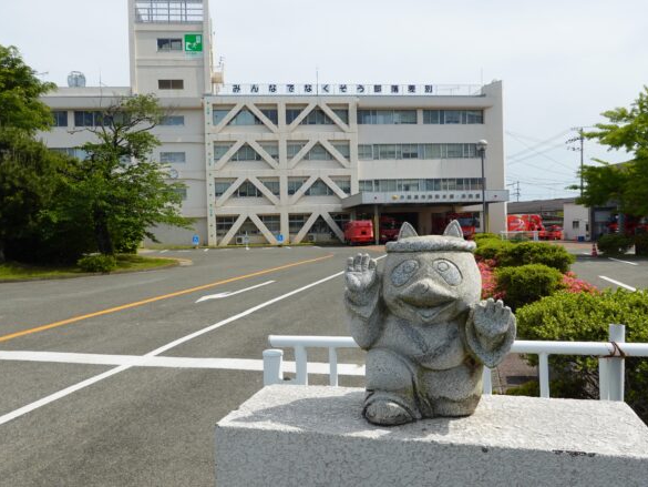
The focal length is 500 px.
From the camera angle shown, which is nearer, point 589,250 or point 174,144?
point 589,250

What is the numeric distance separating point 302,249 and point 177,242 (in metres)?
15.2

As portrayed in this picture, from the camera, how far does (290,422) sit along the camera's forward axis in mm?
2527

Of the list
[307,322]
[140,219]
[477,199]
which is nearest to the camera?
[307,322]

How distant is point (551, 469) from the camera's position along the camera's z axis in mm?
2183

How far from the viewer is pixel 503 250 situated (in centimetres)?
1293

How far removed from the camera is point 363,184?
168 feet

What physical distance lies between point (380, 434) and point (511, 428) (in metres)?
0.63

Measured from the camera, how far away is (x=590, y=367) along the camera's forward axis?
3.78 metres

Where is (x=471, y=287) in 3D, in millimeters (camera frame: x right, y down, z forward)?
(757, 228, 2593)

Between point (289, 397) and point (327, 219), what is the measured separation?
157 ft

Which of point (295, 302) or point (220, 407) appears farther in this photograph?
point (295, 302)

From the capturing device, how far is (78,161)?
2732cm

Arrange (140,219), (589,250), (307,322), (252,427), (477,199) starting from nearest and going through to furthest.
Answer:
(252,427) < (307,322) < (140,219) < (589,250) < (477,199)

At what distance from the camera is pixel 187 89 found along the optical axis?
1938 inches

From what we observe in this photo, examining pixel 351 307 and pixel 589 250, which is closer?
pixel 351 307

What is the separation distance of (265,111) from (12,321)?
42125 millimetres

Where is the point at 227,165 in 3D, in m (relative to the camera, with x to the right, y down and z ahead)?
(-9.71, -7.79, 49.56)

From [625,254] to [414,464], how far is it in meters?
28.8

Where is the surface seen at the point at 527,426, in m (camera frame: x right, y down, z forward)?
(0.99, 0.89, 2.45)

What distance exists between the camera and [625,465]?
214cm

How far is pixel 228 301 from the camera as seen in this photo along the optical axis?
13.6 meters

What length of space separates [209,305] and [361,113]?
137 feet
